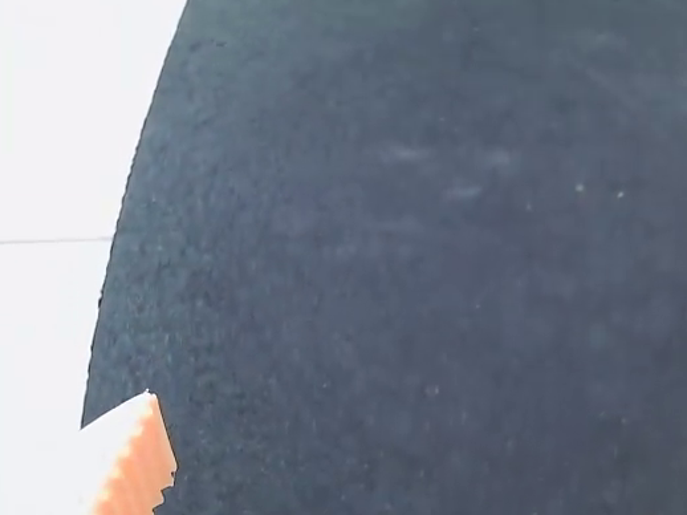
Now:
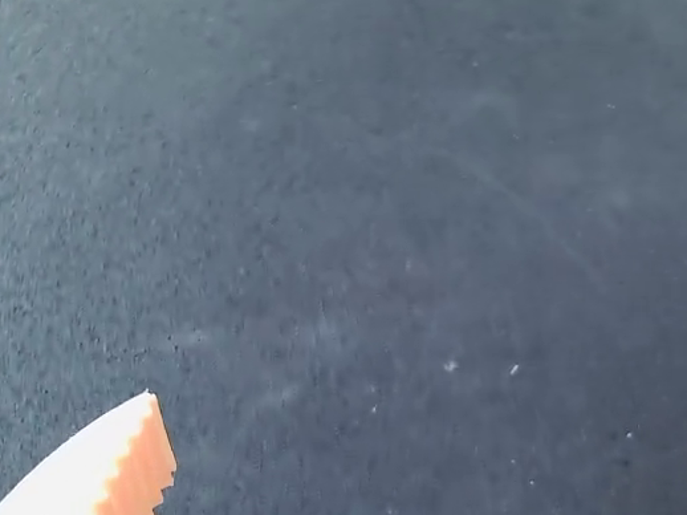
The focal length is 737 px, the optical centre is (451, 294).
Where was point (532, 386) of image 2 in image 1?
[633, 205]
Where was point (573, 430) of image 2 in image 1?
[659, 235]
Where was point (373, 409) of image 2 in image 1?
[529, 205]
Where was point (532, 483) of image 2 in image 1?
[632, 263]
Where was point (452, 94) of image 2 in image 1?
[583, 34]
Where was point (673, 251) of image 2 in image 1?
out of view
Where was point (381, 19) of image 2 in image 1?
out of view
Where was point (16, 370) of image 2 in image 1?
[257, 166]
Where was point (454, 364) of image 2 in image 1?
[583, 185]
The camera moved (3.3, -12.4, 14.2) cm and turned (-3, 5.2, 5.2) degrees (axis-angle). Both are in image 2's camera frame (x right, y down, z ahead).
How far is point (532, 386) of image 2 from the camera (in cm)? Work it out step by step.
Match in image 1: (633, 205)
Lens distortion: too large to triangulate
Estimated depth ≈ 30.1 cm
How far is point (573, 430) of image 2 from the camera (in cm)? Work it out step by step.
Match in image 1: (659, 235)
Lens distortion: too large to triangulate
Estimated depth ≈ 29.5 cm
